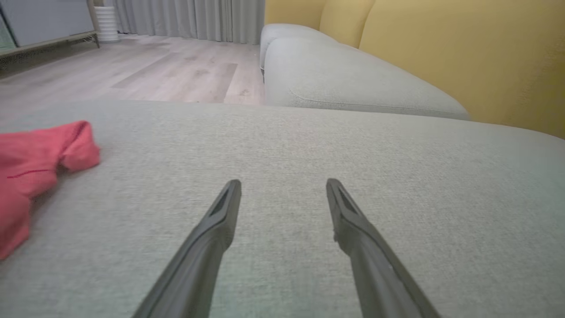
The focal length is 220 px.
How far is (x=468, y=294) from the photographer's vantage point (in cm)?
12.8

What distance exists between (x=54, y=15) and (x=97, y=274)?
2.594 meters

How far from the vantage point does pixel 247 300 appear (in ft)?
0.382

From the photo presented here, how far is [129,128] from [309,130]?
8.48 inches

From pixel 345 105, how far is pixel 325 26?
2.066 meters

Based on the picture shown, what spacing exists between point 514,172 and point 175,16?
3.826m

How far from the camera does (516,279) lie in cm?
13.7

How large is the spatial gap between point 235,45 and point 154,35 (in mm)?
1223

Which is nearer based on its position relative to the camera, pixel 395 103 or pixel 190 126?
pixel 190 126

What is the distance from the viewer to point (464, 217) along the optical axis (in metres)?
0.175

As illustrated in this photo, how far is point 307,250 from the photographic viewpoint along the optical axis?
142 mm

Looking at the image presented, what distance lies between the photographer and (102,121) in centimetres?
25.8

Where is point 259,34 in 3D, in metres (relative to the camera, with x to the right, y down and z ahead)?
(-0.336, -1.967, 3.112)

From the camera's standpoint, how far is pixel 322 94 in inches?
21.05

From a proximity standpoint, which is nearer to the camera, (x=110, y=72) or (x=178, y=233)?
(x=178, y=233)

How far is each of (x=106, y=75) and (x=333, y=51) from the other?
160.0 centimetres

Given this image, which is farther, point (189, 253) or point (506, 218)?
point (506, 218)

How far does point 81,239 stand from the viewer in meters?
0.133

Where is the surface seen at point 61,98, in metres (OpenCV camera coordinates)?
(-1.223, -0.387, 1.127)

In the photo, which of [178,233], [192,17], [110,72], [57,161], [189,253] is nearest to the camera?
[189,253]

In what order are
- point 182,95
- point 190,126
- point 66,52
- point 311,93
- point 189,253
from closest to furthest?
point 189,253
point 190,126
point 311,93
point 182,95
point 66,52

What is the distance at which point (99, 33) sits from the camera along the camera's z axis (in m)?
2.253

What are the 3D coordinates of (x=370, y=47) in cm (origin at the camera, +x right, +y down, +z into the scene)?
(52.4, -72.9, 127.6)
